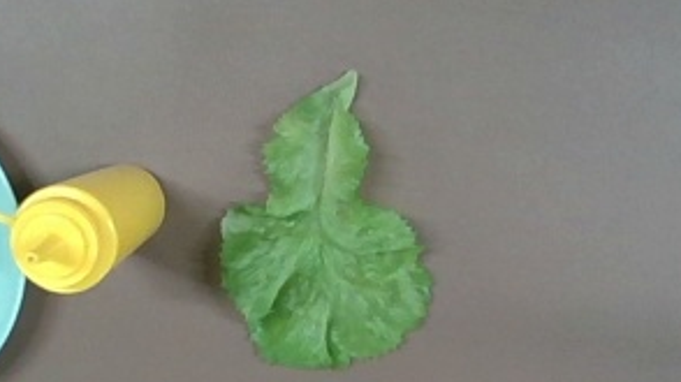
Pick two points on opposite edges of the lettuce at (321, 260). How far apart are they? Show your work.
True span ≈ 14.4 cm
Endpoints: (271, 130), (359, 360)
Apparent span = √((359 - 271)² + (360 - 130)²) = 246 px
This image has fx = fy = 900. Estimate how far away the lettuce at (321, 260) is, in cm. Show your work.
Distance = focal length · true span / apparent span = 900 · 14.4 / 246 = 52.7 cm
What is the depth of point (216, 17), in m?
0.504
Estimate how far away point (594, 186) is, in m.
0.511
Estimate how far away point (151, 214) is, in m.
0.488
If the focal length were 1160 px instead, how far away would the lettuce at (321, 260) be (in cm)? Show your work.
Distance = focal length · true span / apparent span = 1160 · 14.4 / 246 = 67.9 cm
